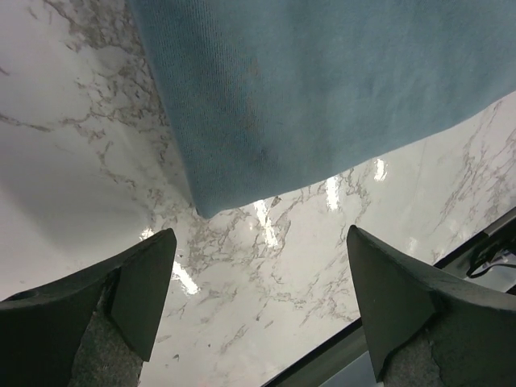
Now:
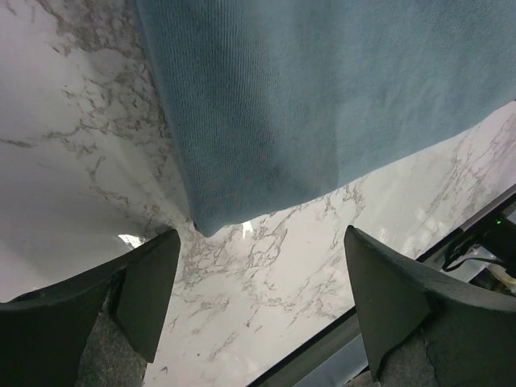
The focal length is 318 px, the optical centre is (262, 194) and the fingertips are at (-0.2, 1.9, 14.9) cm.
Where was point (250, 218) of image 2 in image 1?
[247, 202]
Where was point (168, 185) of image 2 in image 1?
[171, 171]
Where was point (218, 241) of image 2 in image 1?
[222, 228]
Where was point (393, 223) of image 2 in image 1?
[404, 222]
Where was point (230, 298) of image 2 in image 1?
[237, 288]
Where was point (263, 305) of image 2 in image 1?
[272, 299]
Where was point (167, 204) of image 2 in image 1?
[170, 189]
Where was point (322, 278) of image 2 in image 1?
[332, 276]
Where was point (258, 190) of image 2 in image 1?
[249, 173]
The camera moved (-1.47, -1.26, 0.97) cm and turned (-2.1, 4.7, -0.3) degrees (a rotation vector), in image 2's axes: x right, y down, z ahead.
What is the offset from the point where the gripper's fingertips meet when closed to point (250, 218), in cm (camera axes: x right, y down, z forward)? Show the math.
In image 1: (247, 202)
Lens distortion: small
Corrected for the turn = (247, 202) rotated by (2.1, -4.7, 0.3) degrees = (221, 190)
Parallax in x = 221 - 250 = -29 px
Pixels from centre = 221 - 262 = -41 px
Depth = (focal length * move right - pixels from centre * move ahead) / parallax = (318 * (-1.47) - (-41) * 0.97) / (-29) = (-467.46 - (-39.77)) / (-29) = -427.69 / (-29) = 14.7 cm
Right of the camera = (x - centre x) * depth / focal length = (250 - 262) * 14.7 / 318 = -0.6 cm
Down from the camera = (y - centre y) * depth / focal length = (218 - 194) * 14.7 / 318 = 1.1 cm
From the fingertips = (right, down, depth) - fingertips = (-0.6, 1.1, 14.7) - (-0.2, 1.9, 14.9) = (-0.4, -0.8, -0.2) cm
Between the fingers? yes
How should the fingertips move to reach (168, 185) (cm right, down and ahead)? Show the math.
In image 1: (171, 171)
Lens distortion: small
Corrected for the turn = (171, 171) rotated by (2.1, -4.7, 0.3) degrees = (142, 158)
Parallax in y = 158 - 185 = -27 px
Pixels from centre = 158 - 194 = -36 px
Depth = (focal length * move down - pixels from centre * move ahead) / parallax = (318 * (-1.26) - (-36) * 0.97) / (-27) = (-400.68 - (-34.92)) / (-27) = -365.76 / (-27) = 13.5 cm
Right of the camera = (x - centre x) * depth / focal length = (168 - 262) * 13.5 / 318 = -4.0 cm
Down from the camera = (y - centre y) * depth / focal length = (185 - 194) * 13.5 / 318 = -0.4 cm
From the fingertips = (right, down, depth) - fingertips = (-4.0, -0.4, 13.5) - (-0.2, 1.9, 14.9) = (-3.8, -2.3, -1.4) cm
Between the fingers? no
